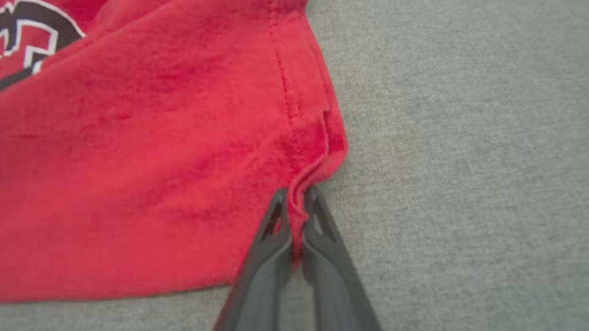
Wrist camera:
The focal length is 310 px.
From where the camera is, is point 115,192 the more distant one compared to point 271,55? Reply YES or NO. NO.
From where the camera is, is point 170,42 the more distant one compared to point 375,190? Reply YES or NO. YES.
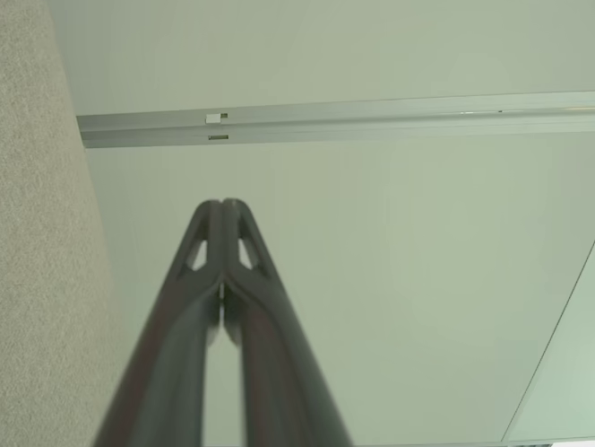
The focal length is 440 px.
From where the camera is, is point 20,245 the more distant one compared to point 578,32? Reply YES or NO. NO.
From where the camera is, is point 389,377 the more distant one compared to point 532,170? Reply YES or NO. YES.
